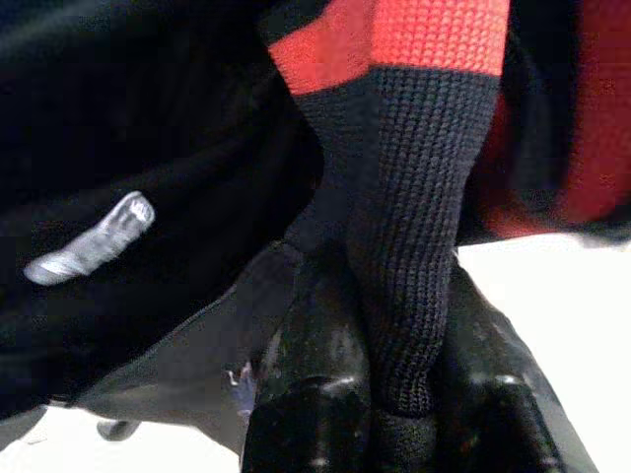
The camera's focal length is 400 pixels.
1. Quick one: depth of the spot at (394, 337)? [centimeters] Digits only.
6.1
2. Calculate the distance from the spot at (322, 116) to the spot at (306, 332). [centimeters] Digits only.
5.4
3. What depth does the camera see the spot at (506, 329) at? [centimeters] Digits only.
6.0
